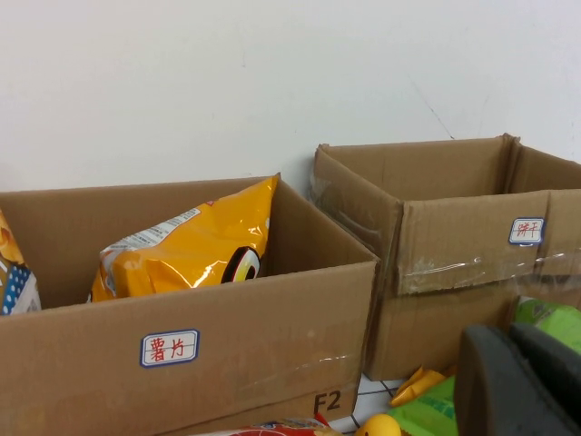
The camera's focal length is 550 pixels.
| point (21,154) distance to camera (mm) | 501 |
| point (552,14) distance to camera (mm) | 660 |
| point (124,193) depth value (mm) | 510 |
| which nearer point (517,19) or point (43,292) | point (43,292) |
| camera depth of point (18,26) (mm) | 462 |
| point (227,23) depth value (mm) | 523 |
